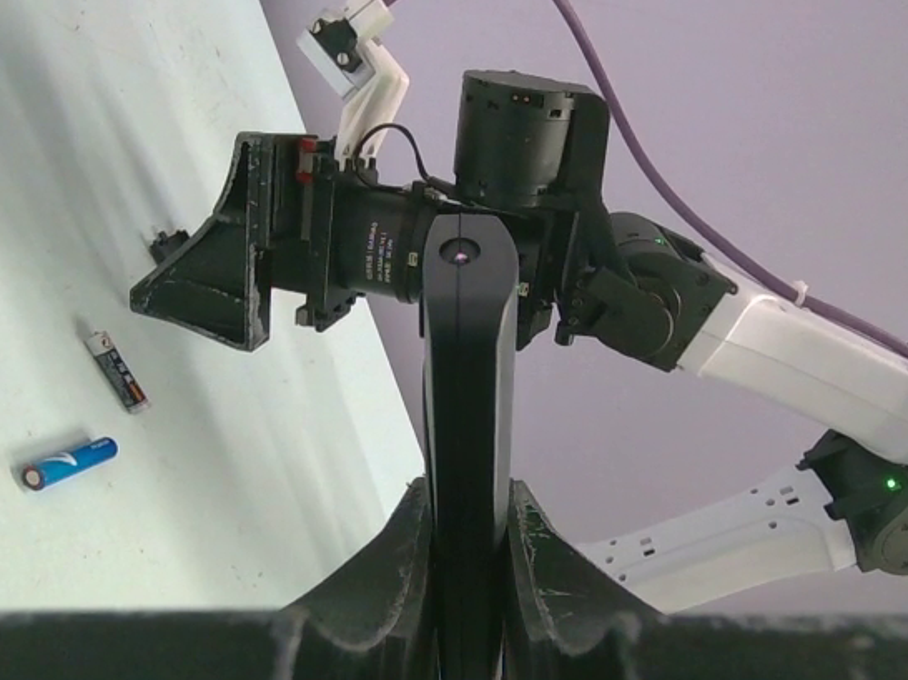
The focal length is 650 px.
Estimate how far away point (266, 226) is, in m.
0.296
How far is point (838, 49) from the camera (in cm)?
69.4
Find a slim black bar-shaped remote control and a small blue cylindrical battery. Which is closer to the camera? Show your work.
Slim black bar-shaped remote control: at (469, 369), depth: about 8.4 cm
Small blue cylindrical battery: at (69, 466), depth: about 26.3 cm
Depths: 8.4 < 26.3
Closer: slim black bar-shaped remote control
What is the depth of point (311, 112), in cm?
78.5
